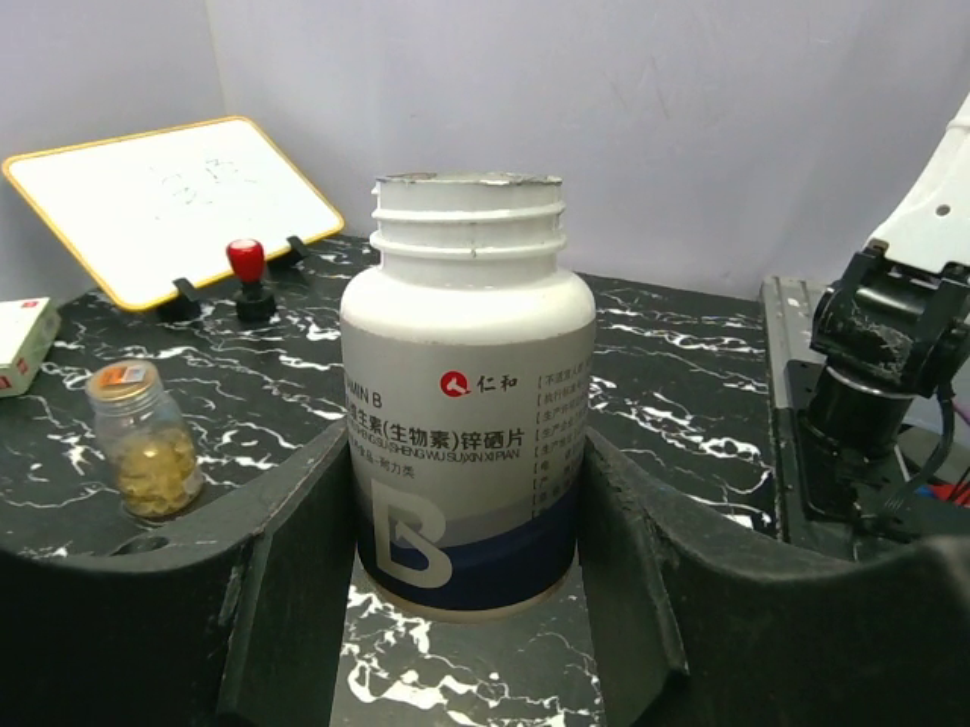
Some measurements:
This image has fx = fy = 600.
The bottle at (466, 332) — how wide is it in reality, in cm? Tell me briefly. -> 4.6 centimetres
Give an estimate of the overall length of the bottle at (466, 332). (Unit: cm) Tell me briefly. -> Maybe 8.6 centimetres.
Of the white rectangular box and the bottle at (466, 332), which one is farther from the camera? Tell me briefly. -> Farther: the white rectangular box
